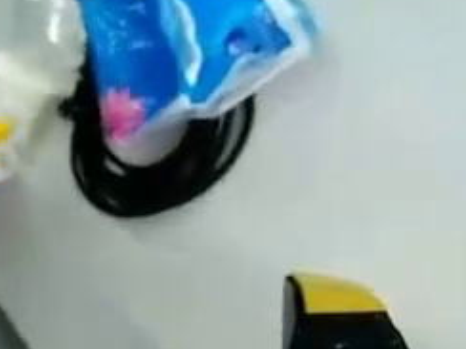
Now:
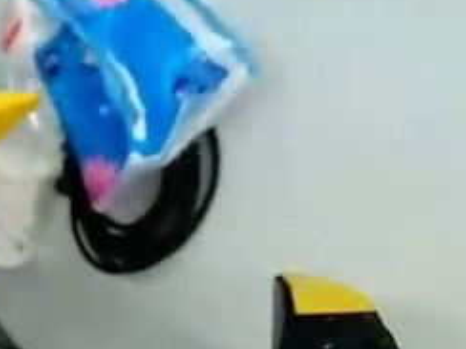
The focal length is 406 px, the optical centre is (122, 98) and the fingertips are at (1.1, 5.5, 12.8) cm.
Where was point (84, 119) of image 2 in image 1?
[117, 46]
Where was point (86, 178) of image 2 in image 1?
[104, 109]
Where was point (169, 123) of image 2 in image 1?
[220, 74]
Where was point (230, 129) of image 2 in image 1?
[273, 94]
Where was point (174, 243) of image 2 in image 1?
[182, 196]
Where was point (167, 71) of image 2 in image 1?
[226, 21]
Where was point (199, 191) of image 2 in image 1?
[224, 148]
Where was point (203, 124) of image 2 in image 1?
[257, 86]
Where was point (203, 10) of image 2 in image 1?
out of view
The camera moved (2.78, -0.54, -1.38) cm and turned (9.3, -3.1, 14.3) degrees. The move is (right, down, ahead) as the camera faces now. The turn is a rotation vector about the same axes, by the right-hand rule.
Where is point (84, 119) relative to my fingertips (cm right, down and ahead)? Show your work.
In image 1: (117, 46)
Lens distortion: small
With the camera's turn undone = (117, 46) rotated by (-9.3, 3.1, -14.3) degrees = (134, 112)
Shift in x = 134 - 84 = 50 px
Pixels from centre = 134 - 122 = 12 px
Depth = (focal length * move right - pixels from centre * move ahead) / shift = (406 * 2.78 - 12 * (-1.38)) / 50 = (1128.68 - (-16.56)) / 50 = 1145.24 / 50 = 22.9 cm
Right of the camera = (x - centre x) * depth / focal length = (84 - 122) * 22.9 / 406 = -2.1 cm
Down from the camera = (y - centre y) * depth / focal length = (119 - 98) * 22.9 / 406 = 1.2 cm
From the fingertips = (right, down, depth) - fingertips = (-2.1, 1.2, 22.9) - (1.1, 5.5, 12.8) = (-3.2, -4.3, 10.1) cm
Would the fingertips close on that exact spot? no
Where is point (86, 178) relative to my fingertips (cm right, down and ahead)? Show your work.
In image 1: (104, 109)
Lens distortion: small
With the camera's turn undone = (104, 109) rotated by (-9.3, 3.1, -14.3) degrees = (137, 177)
Shift in x = 137 - 86 = 51 px
Pixels from centre = 137 - 122 = 15 px
Depth = (focal length * move right - pixels from centre * move ahead) / shift = (406 * 2.78 - 15 * (-1.38)) / 51 = (1128.68 - (-20.7)) / 51 = 1149.38 / 51 = 22.5 cm
Right of the camera = (x - centre x) * depth / focal length = (86 - 122) * 22.5 / 406 = -2.0 cm
Down from the camera = (y - centre y) * depth / focal length = (178 - 98) * 22.5 / 406 = 4.4 cm
From the fingertips = (right, down, depth) - fingertips = (-2.0, 4.4, 22.5) - (1.1, 5.5, 12.8) = (-3.1, -1.1, 9.7) cm
Would the fingertips close on that exact spot? no
